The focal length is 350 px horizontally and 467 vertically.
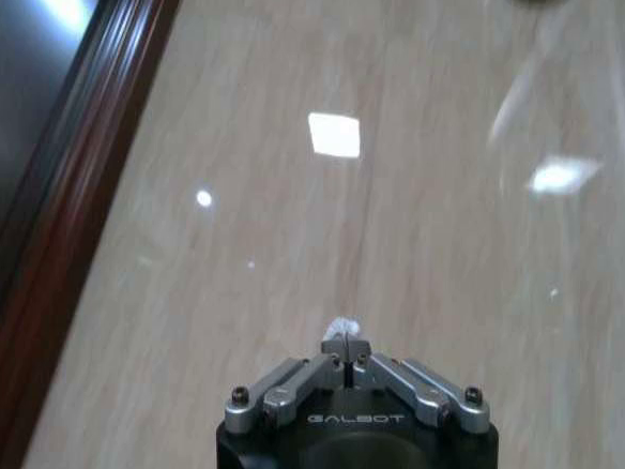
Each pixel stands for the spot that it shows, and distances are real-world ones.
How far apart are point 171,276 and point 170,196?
62mm

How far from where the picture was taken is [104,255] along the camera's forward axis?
33.2 cm

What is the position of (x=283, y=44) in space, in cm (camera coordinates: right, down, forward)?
(-3.2, -15.9, 38.6)

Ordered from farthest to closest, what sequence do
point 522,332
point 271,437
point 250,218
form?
point 250,218, point 522,332, point 271,437

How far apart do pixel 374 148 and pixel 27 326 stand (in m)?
0.323

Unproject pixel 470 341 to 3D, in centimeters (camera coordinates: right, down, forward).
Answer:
(13.2, 6.6, 28.2)

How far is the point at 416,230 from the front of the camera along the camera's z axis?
31.3 centimetres

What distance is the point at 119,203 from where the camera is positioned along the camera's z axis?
34.4 cm

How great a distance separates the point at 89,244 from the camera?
323 mm

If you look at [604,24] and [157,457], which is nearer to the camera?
[157,457]

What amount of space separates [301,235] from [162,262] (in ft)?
0.431

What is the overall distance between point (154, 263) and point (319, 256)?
154 mm

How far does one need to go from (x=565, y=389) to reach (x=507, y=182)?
141mm

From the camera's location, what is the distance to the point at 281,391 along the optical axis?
0.452 feet

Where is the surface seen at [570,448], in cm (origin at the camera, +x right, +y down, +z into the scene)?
(19.7, 12.2, 25.2)

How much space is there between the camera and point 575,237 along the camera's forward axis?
298mm

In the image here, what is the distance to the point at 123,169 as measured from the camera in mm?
353

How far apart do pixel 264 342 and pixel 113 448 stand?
5.32 inches

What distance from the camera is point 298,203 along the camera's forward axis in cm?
33.2

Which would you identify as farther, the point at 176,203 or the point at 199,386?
the point at 176,203

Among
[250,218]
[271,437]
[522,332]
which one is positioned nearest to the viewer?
[271,437]

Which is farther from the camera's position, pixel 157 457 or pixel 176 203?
pixel 176 203

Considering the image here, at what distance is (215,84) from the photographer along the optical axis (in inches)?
14.87
